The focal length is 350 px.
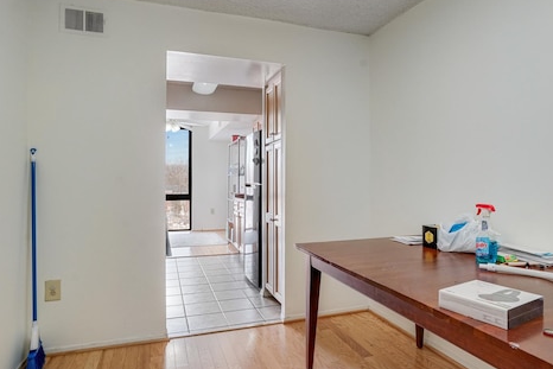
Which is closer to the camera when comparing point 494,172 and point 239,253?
point 494,172

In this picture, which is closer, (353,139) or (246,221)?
(353,139)

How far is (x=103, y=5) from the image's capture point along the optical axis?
237 cm

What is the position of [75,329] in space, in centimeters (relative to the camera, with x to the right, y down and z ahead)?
(-128, 93, 233)

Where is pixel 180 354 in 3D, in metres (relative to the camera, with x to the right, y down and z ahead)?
(-0.60, 1.08, 2.28)

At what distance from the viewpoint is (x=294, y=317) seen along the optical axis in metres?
2.78

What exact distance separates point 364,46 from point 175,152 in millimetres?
5830

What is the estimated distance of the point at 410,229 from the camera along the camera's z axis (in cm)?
248

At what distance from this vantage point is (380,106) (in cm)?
282

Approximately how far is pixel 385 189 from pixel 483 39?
48.9 inches

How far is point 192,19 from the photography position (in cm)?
254

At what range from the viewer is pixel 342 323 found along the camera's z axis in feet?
8.96

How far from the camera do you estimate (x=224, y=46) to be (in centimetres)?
260

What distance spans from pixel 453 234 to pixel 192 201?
6804 millimetres

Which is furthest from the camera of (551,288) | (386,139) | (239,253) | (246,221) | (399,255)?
(239,253)

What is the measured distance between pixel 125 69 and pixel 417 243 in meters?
2.17

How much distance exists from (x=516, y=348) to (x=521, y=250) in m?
0.97

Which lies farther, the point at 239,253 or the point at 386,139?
the point at 239,253

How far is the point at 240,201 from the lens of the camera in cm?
543

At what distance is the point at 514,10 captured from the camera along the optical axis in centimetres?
173

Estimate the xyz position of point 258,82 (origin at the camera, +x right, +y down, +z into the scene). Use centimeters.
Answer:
(-17, -96, 334)

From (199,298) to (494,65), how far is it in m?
2.99

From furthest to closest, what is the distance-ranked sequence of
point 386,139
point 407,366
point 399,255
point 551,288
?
point 386,139
point 407,366
point 399,255
point 551,288
